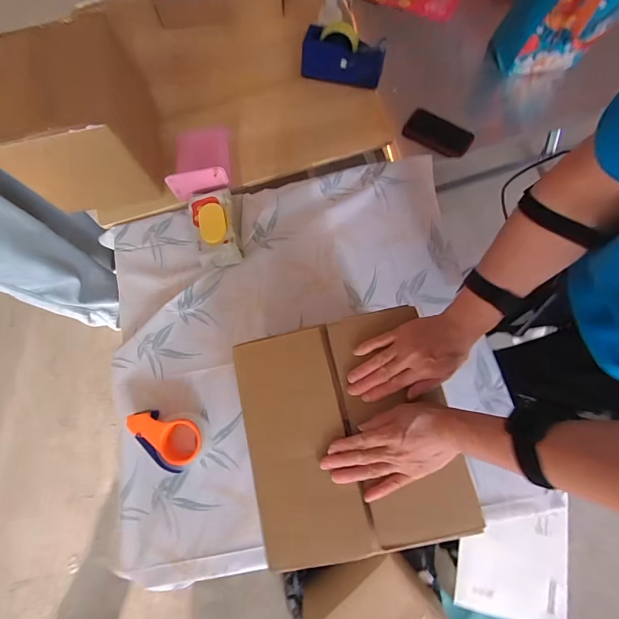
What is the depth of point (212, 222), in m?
0.785
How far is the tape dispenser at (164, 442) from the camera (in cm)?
69.0
